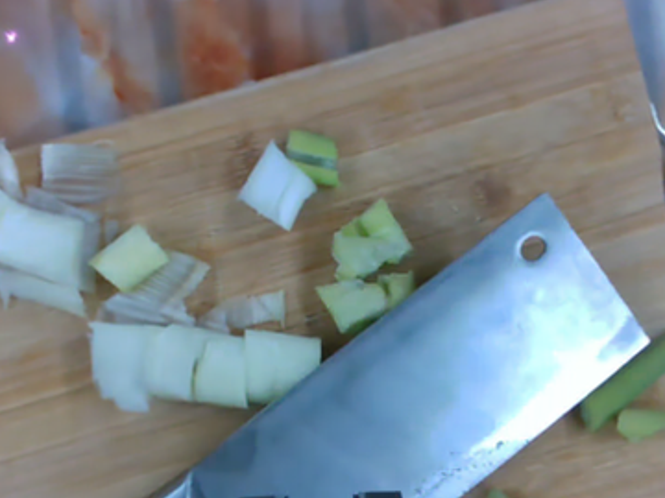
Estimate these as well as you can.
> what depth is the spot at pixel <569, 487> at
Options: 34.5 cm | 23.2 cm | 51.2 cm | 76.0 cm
34.5 cm
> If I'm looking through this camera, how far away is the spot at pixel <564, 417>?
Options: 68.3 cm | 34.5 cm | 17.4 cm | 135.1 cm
34.5 cm
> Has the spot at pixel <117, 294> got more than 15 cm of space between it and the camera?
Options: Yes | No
Yes
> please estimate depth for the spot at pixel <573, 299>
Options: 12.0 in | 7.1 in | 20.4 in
12.0 in
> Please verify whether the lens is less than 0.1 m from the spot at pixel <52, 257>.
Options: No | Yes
No
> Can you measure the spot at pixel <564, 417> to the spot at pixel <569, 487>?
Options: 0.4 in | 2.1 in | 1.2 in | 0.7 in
1.2 in
